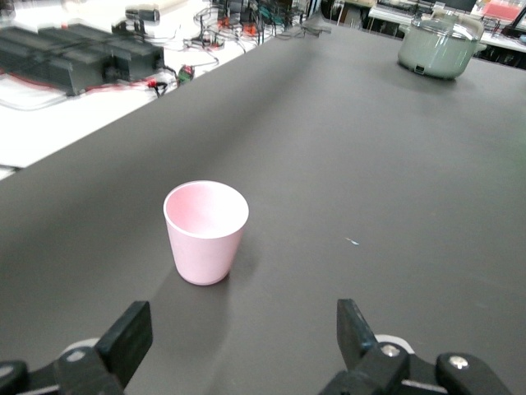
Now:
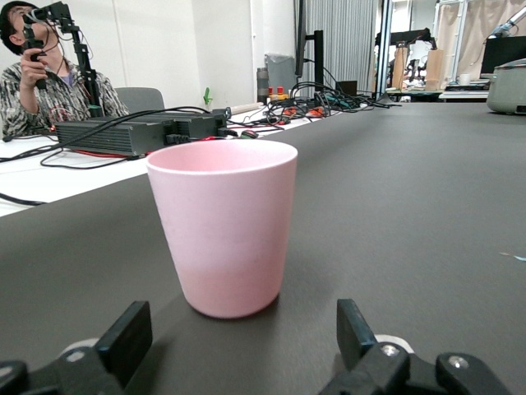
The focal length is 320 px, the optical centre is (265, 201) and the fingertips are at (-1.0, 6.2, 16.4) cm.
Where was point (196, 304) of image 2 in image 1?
[185, 274]
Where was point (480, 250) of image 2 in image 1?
[337, 236]
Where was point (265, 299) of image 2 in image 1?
[224, 273]
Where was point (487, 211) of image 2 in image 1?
[352, 202]
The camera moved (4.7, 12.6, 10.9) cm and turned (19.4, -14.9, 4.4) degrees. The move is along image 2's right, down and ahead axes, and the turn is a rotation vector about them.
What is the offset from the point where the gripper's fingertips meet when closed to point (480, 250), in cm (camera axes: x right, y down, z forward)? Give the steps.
Same point in image 1: (337, 236)
Lens distortion: small
With the camera's turn undone = (337, 236) rotated by (-19.4, 14.9, -4.4) degrees = (454, 355)
Disparity in y = 355 − 250 = 105 px
Pixels from centre = 355 − 201 = 154 px
Depth = (focal length × move down − pixels from centre × move ahead) ÷ disparity = (320 × 12.6 − 154 × 10.9) ÷ 105 = (4032 − 1678.6) ÷ 105 = 2353.4 ÷ 105 = 22.4 cm
Right of the camera ≈ 15.2 cm
Down from the camera ≈ 3.5 cm
From the fingertips = (right, down, depth) − fingertips = (15.2, 3.5, 22.4) − (-1.0, 6.2, 16.4) = (16.2, -2.7, 6.0) cm
Between the fingers? no
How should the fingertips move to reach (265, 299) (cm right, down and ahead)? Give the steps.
Same point in image 1: (224, 273)
Lens distortion: small
With the camera's turn undone = (224, 273) rotated by (-19.4, 14.9, -4.4) degrees = (320, 403)
Disparity in y = 403 − 299 = 104 px
Pixels from centre = 403 − 201 = 202 px
Depth = (focal length × move down − pixels from centre × move ahead) ÷ disparity = (320 × 12.6 − 202 × 10.9) ÷ 104 = (4032 − 2201.8) ÷ 104 = 1830.2 ÷ 104 = 17.6 cm
Right of the camera = (x − centre x) × depth ÷ focal length = (265 − 265) × 17.6 ÷ 320 = 0.0 cm
Down from the camera = (y − centre y) × depth ÷ focal length = (299 − 201) × 17.6 ÷ 320 = 5.4 cm
From the fingertips = (right, down, depth) − fingertips = (0.0, 5.4, 17.6) − (-1.0, 6.2, 16.4) = (1.0, -0.8, 1.2) cm
Between the fingers? maybe
